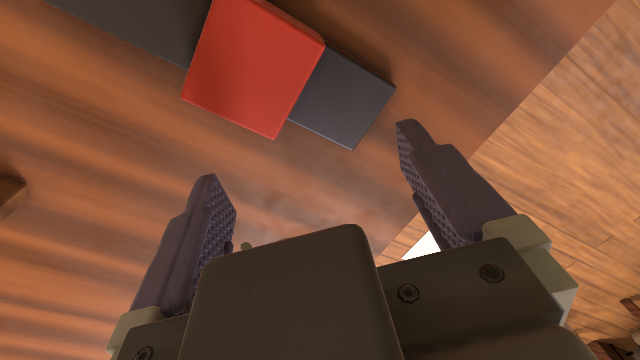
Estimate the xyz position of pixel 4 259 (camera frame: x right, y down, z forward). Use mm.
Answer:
(-251, 63, 245)

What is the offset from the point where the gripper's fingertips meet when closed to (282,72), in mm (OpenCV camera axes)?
(-12, -45, -15)

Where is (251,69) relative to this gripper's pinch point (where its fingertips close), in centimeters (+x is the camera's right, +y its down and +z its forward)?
(-2.6, -4.6, -1.7)

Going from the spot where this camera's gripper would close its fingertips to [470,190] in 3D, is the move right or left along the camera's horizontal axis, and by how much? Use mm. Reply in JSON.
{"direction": "right", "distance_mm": 53}

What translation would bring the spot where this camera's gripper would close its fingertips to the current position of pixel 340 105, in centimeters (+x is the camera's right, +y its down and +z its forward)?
(1.7, -4.0, 2.9)

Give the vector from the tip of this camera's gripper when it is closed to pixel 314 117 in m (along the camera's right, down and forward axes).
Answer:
(0.002, -0.034, 0.032)

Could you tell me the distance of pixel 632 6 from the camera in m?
1.002

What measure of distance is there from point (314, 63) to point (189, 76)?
57 mm

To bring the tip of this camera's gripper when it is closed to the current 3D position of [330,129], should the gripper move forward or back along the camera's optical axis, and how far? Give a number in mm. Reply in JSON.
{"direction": "forward", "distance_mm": 37}

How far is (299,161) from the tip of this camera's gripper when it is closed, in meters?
0.064

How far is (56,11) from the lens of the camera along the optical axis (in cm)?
15.6

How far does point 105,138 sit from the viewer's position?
197mm

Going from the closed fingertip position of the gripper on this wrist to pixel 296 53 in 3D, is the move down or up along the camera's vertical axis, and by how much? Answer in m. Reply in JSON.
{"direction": "up", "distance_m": 0.052}

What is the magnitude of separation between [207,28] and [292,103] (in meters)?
0.048

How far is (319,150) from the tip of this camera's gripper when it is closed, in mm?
61

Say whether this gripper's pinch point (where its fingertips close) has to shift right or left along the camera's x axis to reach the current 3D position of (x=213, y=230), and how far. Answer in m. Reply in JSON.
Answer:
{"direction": "left", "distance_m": 0.041}

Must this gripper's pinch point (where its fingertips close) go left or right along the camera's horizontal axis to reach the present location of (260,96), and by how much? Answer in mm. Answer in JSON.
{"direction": "left", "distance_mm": 24}

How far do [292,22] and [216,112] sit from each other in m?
0.055

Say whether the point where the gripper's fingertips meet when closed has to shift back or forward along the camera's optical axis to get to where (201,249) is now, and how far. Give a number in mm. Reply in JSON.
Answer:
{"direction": "back", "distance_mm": 43}

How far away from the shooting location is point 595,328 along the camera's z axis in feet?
7.463
